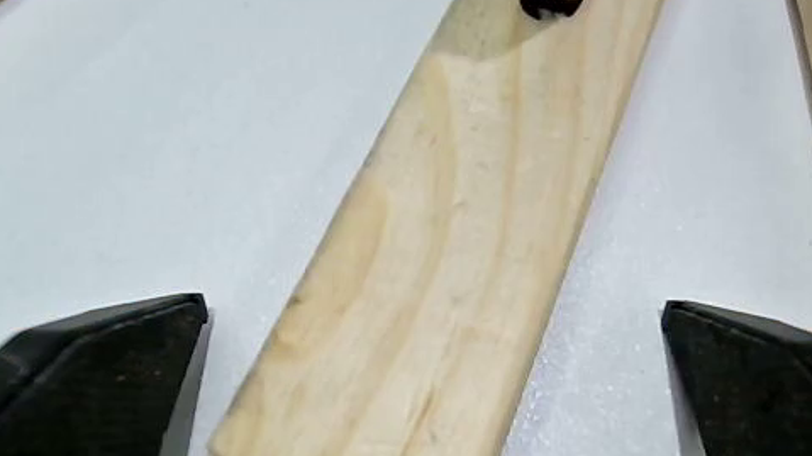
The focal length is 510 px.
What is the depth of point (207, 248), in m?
0.11
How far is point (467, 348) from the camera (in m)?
0.08
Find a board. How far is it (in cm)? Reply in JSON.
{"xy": [360, 439], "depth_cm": 7.2}
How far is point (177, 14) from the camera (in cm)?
13.7
